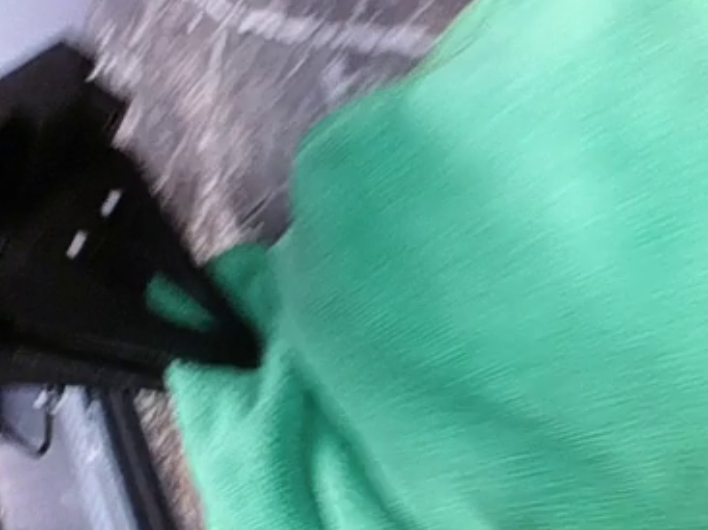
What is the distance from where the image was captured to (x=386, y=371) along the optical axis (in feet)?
0.493

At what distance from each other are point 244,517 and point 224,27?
0.224 m

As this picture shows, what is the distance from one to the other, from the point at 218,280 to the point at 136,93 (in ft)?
0.832

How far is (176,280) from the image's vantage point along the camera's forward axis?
19.0 centimetres

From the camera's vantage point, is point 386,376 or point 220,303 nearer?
point 386,376

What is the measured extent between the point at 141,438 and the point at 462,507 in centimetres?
24.5

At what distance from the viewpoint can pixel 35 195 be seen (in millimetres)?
160

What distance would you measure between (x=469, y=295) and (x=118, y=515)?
0.292 m

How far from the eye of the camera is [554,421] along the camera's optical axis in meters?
0.121

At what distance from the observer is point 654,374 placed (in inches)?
4.28

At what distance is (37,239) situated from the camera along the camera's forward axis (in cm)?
15.3

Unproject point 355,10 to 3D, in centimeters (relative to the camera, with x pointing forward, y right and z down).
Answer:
(21.2, -0.1, -8.5)

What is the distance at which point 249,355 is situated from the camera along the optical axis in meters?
0.184

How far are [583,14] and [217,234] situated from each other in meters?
0.186

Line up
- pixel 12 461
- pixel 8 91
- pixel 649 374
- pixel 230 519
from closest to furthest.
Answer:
pixel 649 374
pixel 8 91
pixel 230 519
pixel 12 461

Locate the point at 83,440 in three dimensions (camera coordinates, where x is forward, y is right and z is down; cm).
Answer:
(40.3, -18.0, 11.3)

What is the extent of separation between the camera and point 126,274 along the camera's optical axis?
192mm

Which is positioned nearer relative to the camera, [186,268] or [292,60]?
[186,268]

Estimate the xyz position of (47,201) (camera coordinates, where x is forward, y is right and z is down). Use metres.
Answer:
(0.161, -0.081, -0.017)

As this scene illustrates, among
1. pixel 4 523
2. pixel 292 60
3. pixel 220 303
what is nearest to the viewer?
pixel 220 303

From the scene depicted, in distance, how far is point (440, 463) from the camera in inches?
5.25

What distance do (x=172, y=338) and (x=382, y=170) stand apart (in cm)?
7.1

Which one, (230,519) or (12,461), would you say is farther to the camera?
(12,461)
